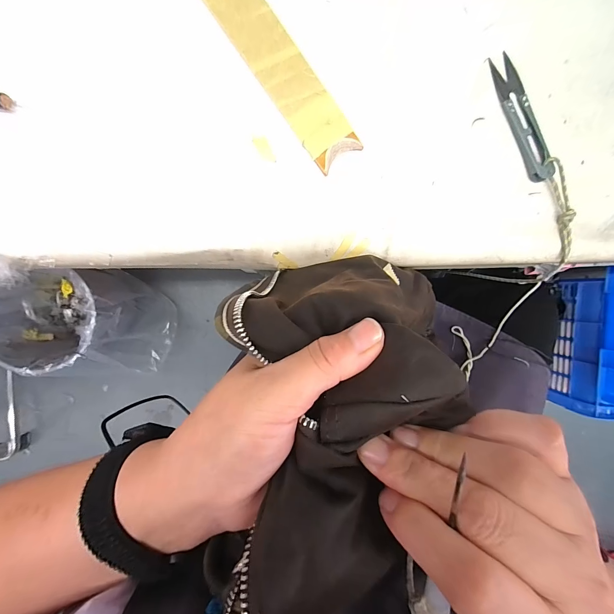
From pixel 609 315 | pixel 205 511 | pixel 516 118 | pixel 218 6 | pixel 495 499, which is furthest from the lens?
pixel 609 315

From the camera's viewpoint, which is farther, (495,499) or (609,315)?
(609,315)

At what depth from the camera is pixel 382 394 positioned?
125 millimetres

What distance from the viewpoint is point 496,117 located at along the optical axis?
238mm

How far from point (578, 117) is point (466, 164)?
0.11 m

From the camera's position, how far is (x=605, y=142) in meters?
0.25

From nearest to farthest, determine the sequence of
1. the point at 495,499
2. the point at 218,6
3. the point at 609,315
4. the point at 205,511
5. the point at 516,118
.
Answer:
the point at 495,499 < the point at 205,511 < the point at 218,6 < the point at 516,118 < the point at 609,315

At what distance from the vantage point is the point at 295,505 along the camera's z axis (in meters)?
0.12

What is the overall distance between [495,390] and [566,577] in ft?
1.05

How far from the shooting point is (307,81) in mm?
211

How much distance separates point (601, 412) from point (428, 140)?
2.704 feet

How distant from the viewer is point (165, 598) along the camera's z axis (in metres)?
0.14

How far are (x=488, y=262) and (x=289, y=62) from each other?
21.7 centimetres

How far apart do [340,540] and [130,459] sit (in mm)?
105

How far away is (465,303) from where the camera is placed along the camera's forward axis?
1.509 feet

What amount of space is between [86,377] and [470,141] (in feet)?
4.19

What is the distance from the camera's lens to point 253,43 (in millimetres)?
207

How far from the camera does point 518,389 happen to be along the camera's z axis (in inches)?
14.99

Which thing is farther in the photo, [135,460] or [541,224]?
[541,224]

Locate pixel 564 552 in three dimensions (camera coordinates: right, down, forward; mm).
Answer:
(90, 85, 104)

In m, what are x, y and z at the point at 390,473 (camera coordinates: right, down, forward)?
(0.035, 0.069, 0.124)

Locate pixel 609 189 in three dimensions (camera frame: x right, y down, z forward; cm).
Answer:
(25.9, -10.1, 25.6)

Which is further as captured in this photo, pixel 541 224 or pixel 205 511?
pixel 541 224
